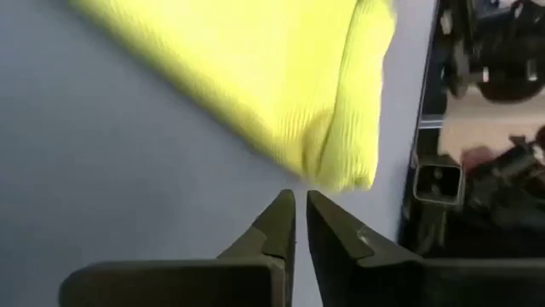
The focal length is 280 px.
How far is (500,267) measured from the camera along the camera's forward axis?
0.114 feet

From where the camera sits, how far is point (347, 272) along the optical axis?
0.201 feet

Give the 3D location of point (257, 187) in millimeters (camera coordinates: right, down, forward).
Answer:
(-9, 16, 143)

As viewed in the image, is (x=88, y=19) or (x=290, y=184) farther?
(x=290, y=184)

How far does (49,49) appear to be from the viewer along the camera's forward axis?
0.074 m

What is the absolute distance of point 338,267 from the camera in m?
0.068

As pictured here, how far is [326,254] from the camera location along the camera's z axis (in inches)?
3.04

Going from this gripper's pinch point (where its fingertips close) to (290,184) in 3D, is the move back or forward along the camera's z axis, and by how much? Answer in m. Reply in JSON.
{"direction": "forward", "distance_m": 0.057}

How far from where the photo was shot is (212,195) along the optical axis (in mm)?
121

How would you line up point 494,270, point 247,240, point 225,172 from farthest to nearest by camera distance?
point 225,172 > point 247,240 > point 494,270

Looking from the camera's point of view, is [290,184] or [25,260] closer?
[25,260]

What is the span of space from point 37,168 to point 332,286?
0.085 m

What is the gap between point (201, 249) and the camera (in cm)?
11.7

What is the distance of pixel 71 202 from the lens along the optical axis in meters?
0.080

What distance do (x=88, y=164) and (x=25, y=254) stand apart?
1.07 inches

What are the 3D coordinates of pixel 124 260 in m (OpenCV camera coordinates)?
(-0.051, 0.035, 0.092)

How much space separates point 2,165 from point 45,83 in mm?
24

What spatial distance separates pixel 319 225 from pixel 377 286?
0.116ft

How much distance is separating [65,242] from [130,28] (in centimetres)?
6.8

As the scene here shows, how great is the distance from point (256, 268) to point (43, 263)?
7.2 cm

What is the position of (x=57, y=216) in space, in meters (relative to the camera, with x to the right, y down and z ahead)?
(-0.061, 0.017, 0.077)

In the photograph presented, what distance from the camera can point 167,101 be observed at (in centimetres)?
10.2

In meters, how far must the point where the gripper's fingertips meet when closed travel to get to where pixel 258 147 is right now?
0.044

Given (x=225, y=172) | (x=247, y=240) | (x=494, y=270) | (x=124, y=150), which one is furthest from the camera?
(x=225, y=172)

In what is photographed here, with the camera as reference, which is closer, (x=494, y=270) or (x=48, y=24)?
(x=494, y=270)

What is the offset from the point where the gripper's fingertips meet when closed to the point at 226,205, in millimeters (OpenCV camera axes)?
(-32, 3, 18)
